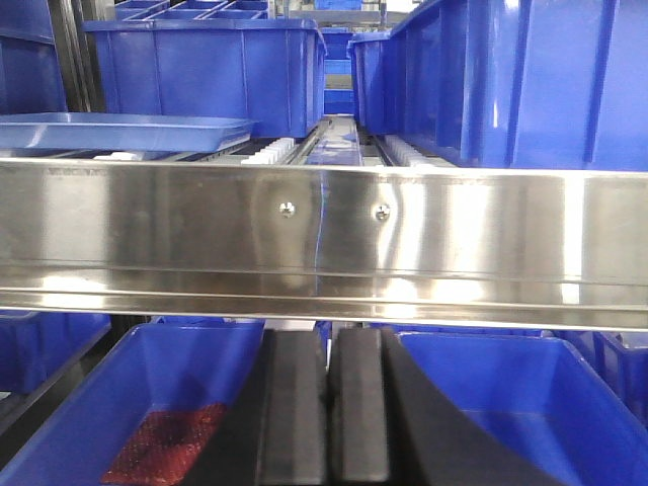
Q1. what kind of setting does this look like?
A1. it looks like an industrial sorting or conveyor station with lots of plastic bins around.

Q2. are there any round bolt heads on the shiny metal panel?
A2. yes, there are two round bolt heads on it.

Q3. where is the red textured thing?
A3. it's in the blue bin at the lower left, under the metal panel.

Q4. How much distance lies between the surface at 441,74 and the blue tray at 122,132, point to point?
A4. As the crow flies, the surface at 441,74 to the blue tray at 122,132 is 33.8cm.

